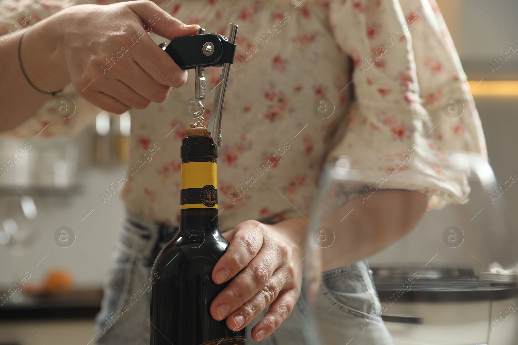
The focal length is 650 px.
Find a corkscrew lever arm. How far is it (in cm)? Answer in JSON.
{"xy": [221, 95], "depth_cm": 48.3}
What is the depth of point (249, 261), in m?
0.48
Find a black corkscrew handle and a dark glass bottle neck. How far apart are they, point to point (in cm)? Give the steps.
Black corkscrew handle: pixel (201, 50), depth ≈ 46.9 cm
Dark glass bottle neck: pixel (198, 187), depth ≈ 46.3 cm
Difference in the image plane ≈ 9.9 cm
Depth difference = 46.9 - 46.3 = 0.6 cm
Distance = sqrt(difference in the image plane^2 + depth difference^2) = sqrt(9.9^2 + 0.6^2) = 9.9 cm
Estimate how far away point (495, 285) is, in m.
0.43
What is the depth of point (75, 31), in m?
0.53
